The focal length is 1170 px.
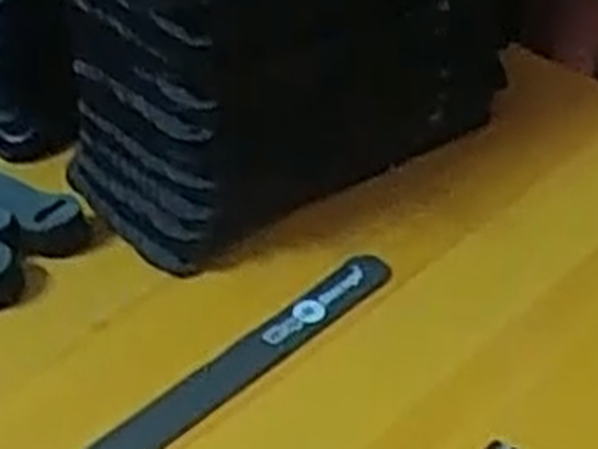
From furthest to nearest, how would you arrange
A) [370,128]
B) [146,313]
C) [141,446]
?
[370,128] → [146,313] → [141,446]

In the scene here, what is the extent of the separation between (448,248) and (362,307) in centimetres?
6.9

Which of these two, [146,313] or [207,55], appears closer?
[207,55]

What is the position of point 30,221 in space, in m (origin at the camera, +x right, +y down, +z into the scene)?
(-0.114, -0.001, 0.502)

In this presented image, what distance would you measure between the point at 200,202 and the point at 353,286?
0.074 meters

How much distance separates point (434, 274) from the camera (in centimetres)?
50.8

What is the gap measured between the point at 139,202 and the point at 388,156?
0.416 ft

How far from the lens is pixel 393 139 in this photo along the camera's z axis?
0.554 m

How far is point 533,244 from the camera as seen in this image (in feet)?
1.743

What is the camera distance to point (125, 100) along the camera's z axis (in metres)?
0.472

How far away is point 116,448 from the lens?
43.2 cm

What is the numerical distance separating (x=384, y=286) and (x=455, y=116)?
11.8 centimetres

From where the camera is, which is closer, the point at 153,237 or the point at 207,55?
the point at 207,55

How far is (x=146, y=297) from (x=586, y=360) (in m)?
0.182

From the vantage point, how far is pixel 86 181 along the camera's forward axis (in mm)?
531

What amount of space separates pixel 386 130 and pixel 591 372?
151 millimetres

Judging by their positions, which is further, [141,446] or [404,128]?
[404,128]

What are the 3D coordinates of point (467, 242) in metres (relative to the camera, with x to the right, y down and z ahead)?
(0.076, 0.008, 0.525)

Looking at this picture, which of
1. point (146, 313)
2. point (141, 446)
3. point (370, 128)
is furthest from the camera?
point (370, 128)

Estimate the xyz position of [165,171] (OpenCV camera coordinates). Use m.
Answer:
(-0.054, -0.022, 0.475)

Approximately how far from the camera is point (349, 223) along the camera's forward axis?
1.722 ft

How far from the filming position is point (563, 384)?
45.9 centimetres

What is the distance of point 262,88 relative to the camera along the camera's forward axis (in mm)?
481
